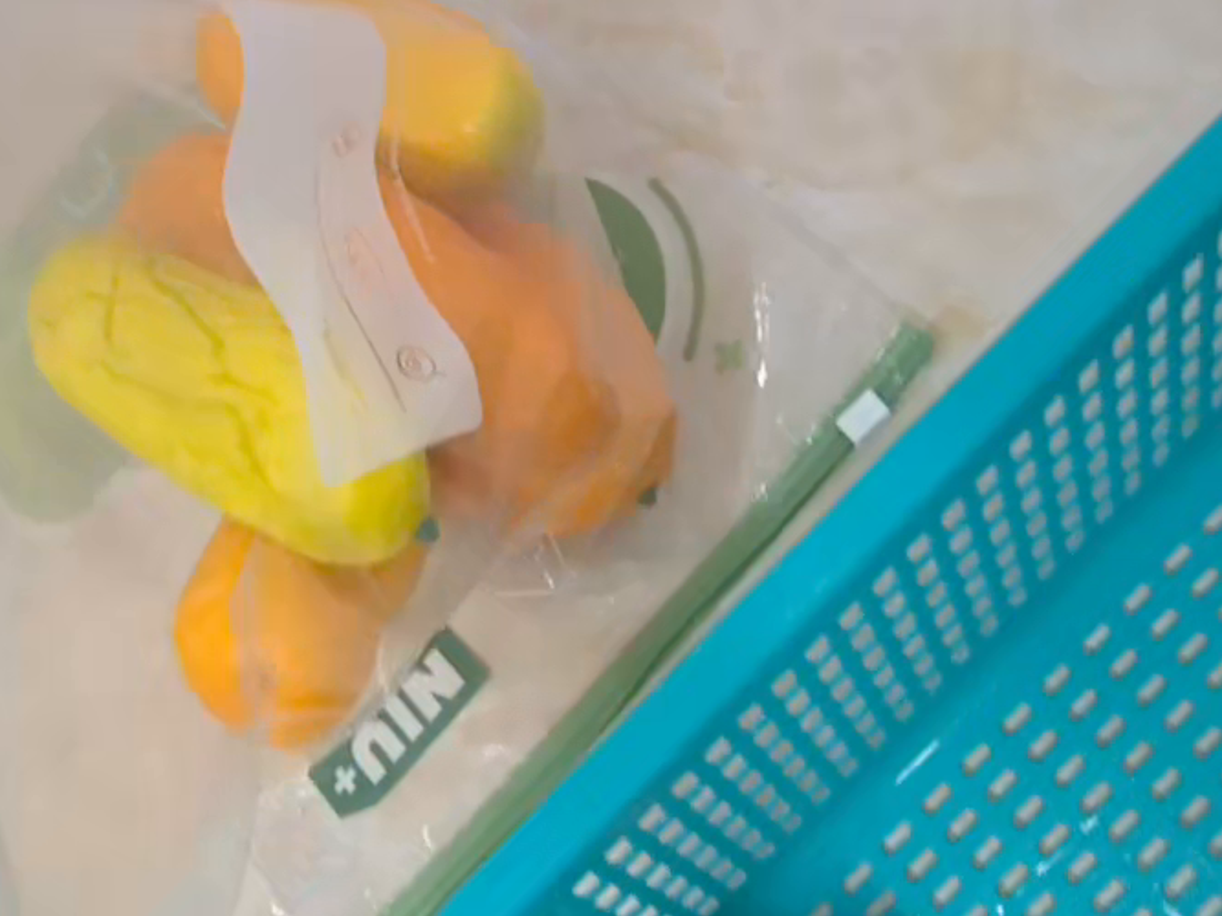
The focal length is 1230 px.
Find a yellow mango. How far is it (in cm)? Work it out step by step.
Location: (163, 350)
Edges: (173, 481), (282, 323)
Size in pixels = √((282 − 173)² + (481 − 323)²) = 192 px
Real size ≈ 4.1 cm
Distance from the camera = focal length × real size ÷ size in pixels = 1230 × 4.1 ÷ 192 = 26.3 cm
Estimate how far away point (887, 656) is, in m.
0.304
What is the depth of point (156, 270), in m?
0.273
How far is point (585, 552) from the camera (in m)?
0.397
